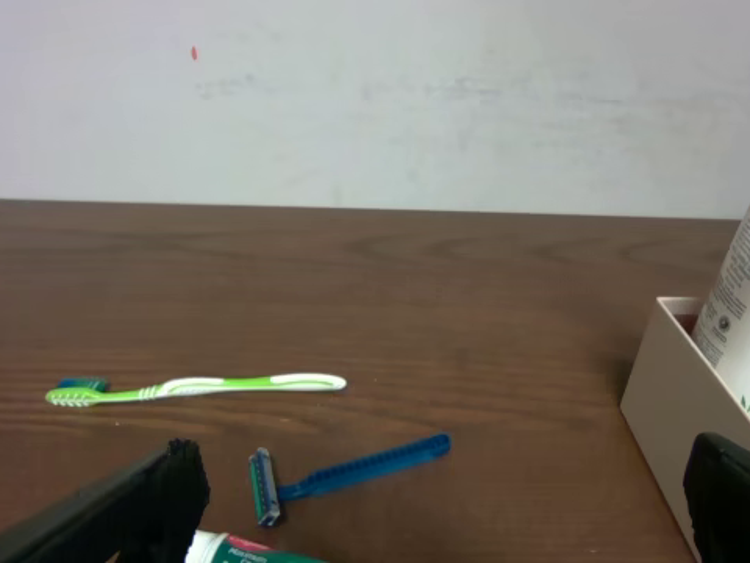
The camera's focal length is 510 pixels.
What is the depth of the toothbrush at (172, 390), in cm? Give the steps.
True size: about 19.2 cm
Edge pixels: (47, 393), (344, 386)
Apparent size = sqrt((344 - 47)^2 + (393 - 386)^2) = 297 px
Depth = focal length * true size / apparent size = 510 * 19.2 / 297 = 33.0 cm
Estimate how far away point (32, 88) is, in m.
0.526
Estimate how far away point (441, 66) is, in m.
0.540
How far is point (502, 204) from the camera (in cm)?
62.8
